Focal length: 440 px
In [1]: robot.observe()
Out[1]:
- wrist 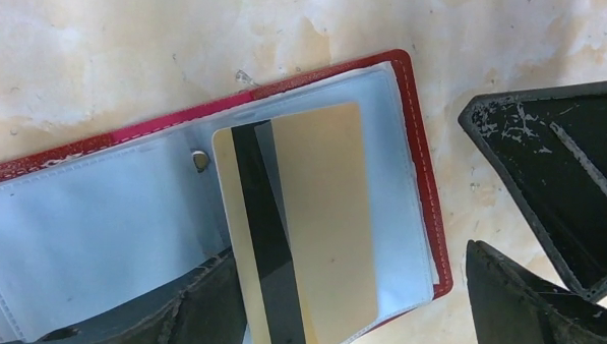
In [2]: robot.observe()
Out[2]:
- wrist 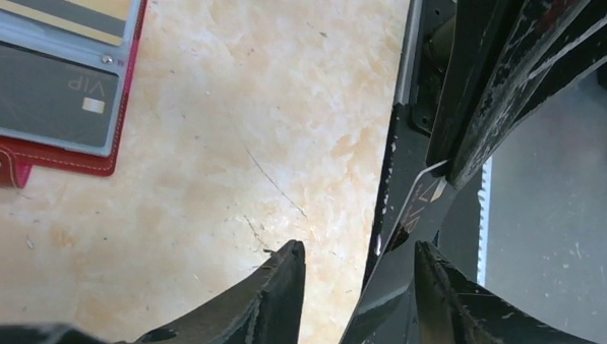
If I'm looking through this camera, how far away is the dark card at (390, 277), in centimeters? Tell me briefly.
The depth of the dark card at (390, 277) is 14.5 cm.
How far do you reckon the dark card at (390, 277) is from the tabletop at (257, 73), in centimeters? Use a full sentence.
The actual distance between the dark card at (390, 277) and the tabletop at (257, 73) is close to 25.4 cm.
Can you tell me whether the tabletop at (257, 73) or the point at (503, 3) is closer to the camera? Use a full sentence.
Measured from the camera, the closer of the tabletop at (257, 73) and the point at (503, 3) is the point at (503, 3).
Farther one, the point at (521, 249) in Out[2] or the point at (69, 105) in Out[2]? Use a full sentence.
Between the point at (521, 249) in Out[2] and the point at (69, 105) in Out[2], the one lying at greater depth is the point at (521, 249) in Out[2].
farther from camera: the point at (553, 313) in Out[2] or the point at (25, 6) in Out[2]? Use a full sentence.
Of the point at (553, 313) in Out[2] and the point at (25, 6) in Out[2], the one with the larger depth is the point at (553, 313) in Out[2].
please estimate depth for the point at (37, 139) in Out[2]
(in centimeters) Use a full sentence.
The point at (37, 139) in Out[2] is at a depth of 26.7 cm.
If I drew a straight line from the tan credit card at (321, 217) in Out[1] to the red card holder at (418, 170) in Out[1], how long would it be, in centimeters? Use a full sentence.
As the crow flies, the tan credit card at (321, 217) in Out[1] to the red card holder at (418, 170) in Out[1] is 5.2 cm.
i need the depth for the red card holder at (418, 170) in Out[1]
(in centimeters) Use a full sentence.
The red card holder at (418, 170) in Out[1] lies at roughly 17.3 cm from the camera.
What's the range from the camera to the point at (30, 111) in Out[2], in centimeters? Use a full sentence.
The z-distance from the camera to the point at (30, 111) in Out[2] is 27.1 cm.
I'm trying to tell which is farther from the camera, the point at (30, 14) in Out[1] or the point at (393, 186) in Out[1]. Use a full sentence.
Seen from the camera, of the point at (30, 14) in Out[1] and the point at (393, 186) in Out[1] the further one is the point at (393, 186) in Out[1].
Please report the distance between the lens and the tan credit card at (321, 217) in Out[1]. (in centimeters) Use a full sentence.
From the look of it, the tan credit card at (321, 217) in Out[1] is 14.4 cm from the camera.
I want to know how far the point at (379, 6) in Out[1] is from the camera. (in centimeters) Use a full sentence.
The distance from the camera to the point at (379, 6) in Out[1] is 15.7 cm.
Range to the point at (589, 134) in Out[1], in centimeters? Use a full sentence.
Relative to the camera, the point at (589, 134) in Out[1] sits at a depth of 11.9 cm.
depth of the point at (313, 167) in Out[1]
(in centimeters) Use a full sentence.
From the lens, the point at (313, 167) in Out[1] is about 14.0 cm away.
